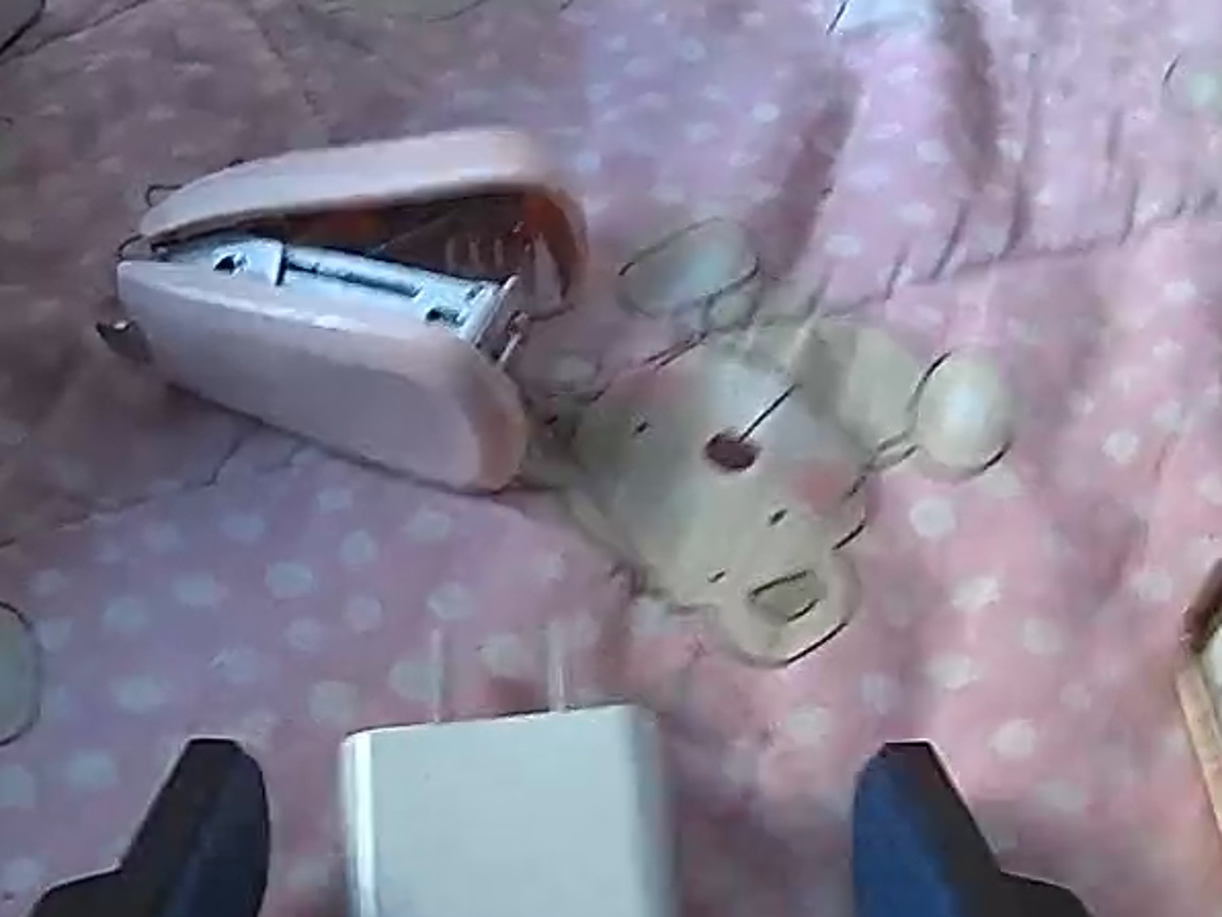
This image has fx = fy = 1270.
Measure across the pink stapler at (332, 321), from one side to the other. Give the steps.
Actual size ≈ 4.0 cm
Edges: (298, 433), (389, 141)
Apparent size = √((389 - 298)² + (433 - 141)²) = 306 px
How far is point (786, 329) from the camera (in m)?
0.17
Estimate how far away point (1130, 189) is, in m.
0.18
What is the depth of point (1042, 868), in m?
0.12
